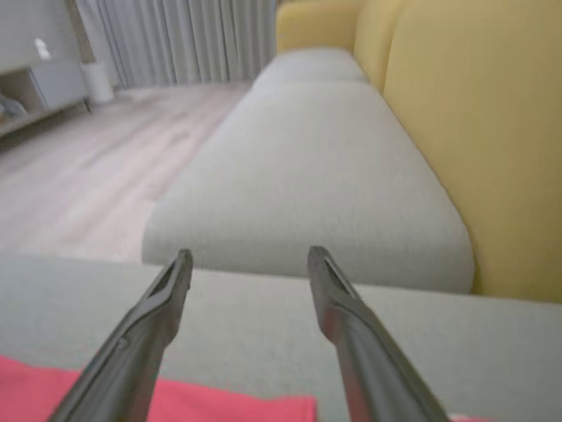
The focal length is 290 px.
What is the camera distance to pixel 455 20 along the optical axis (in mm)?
687

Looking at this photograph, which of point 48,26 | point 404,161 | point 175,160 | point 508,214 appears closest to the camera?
point 508,214

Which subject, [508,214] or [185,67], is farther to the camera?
[185,67]

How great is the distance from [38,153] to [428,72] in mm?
2218

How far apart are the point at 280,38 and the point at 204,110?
2.711 ft

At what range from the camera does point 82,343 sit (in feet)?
0.821

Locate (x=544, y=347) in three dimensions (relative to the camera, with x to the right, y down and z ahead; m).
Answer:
(0.237, 0.123, 0.268)

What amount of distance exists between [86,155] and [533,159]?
202.4cm

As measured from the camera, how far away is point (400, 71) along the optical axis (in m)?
1.077

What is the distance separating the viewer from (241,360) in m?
0.242

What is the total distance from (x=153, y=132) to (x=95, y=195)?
2.771ft

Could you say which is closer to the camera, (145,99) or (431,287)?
(431,287)

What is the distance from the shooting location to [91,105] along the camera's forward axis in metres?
2.774

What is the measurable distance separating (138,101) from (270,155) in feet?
8.949

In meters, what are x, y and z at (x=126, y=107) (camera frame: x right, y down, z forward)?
(-1.436, -0.969, 2.608)

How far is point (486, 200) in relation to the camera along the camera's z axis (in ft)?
1.590

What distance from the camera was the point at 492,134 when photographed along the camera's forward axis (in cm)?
49.3

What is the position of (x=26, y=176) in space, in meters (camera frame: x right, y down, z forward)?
(-1.440, -0.207, 1.476)

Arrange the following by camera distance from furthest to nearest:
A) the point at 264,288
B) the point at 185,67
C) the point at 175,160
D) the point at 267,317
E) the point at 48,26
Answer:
the point at 185,67 → the point at 48,26 → the point at 175,160 → the point at 264,288 → the point at 267,317

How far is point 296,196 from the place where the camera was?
0.513m

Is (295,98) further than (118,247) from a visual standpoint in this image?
Yes

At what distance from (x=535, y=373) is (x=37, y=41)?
331.3 centimetres

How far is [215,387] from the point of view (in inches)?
8.61
